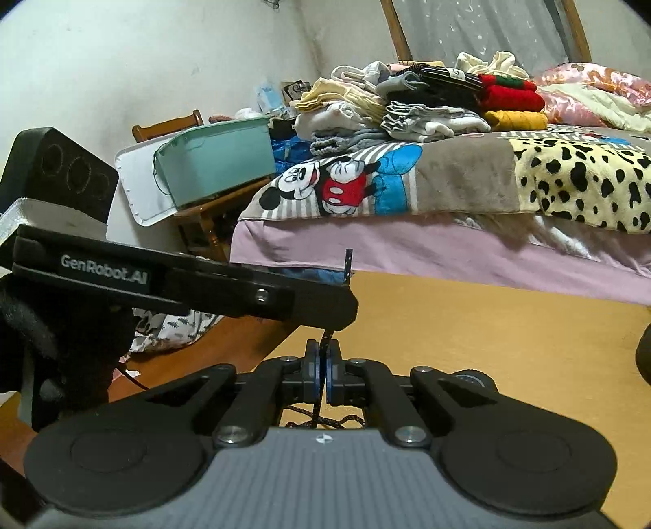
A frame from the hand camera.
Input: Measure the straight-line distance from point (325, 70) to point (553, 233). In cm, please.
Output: About 259.0cm
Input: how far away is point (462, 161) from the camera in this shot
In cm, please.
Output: About 43.7cm
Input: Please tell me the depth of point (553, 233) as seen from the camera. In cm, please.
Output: About 38.0cm
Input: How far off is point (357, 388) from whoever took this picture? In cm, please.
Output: About 9.9cm
